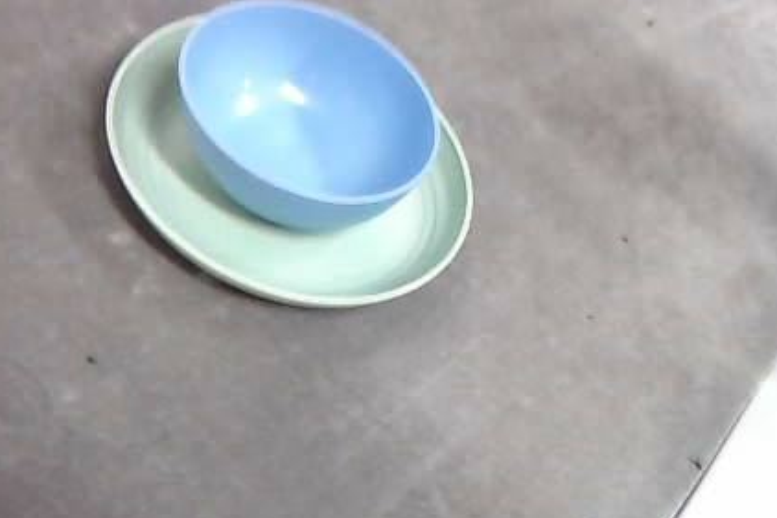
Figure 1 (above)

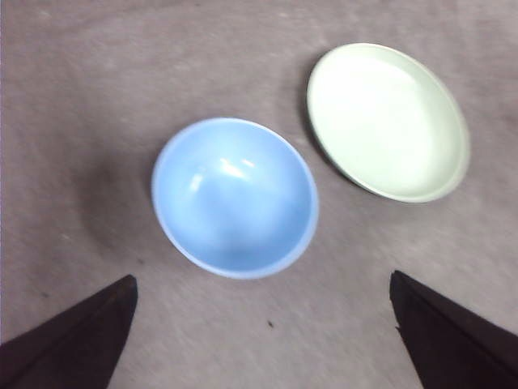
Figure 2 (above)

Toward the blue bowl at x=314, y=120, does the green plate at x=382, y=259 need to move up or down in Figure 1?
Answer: up
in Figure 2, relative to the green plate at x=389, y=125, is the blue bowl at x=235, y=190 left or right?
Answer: left
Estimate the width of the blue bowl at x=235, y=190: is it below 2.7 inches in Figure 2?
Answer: No
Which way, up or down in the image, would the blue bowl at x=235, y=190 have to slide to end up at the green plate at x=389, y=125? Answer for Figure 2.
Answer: up
